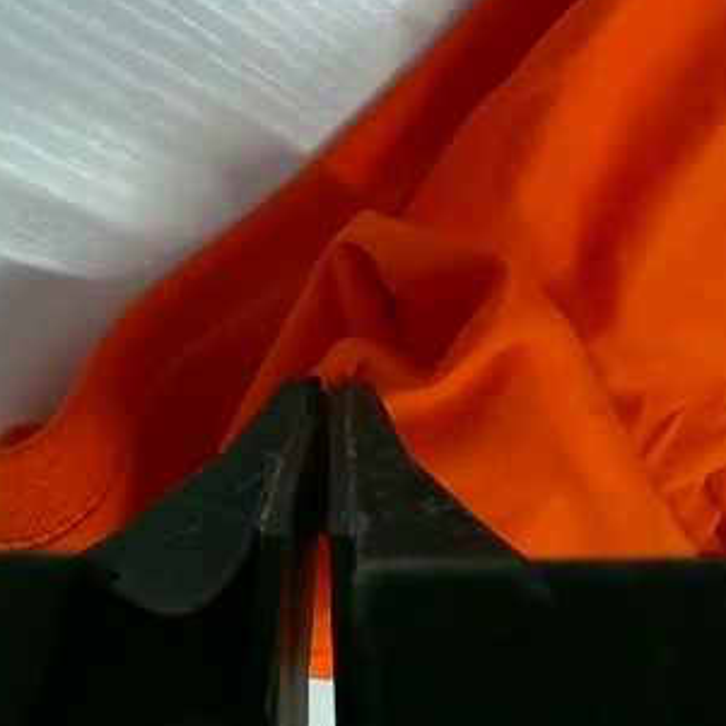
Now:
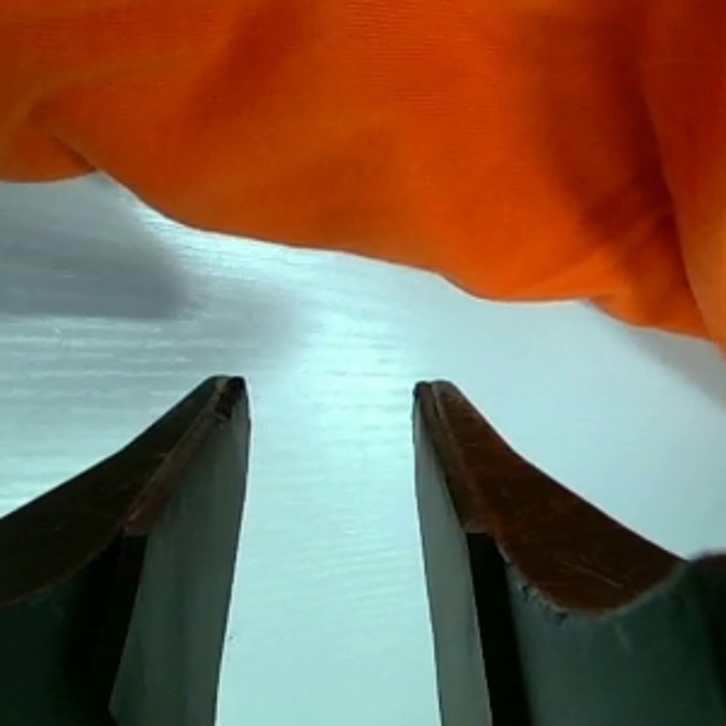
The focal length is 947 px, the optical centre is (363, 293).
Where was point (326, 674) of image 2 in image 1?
out of view
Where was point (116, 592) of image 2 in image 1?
on the gripper
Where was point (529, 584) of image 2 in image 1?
on the gripper
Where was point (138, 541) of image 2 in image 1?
on the gripper
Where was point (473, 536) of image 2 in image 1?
on the gripper
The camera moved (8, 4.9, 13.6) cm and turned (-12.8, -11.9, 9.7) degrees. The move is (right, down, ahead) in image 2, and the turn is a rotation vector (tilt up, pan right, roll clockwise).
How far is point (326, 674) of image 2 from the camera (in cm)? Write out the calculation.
In image 1: out of view, so can't triangulate
Depth by eye: about 25.0 cm
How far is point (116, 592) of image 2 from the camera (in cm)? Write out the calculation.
In image 1: it moves with the camera, so can't triangulate
Depth by eye: about 7.6 cm
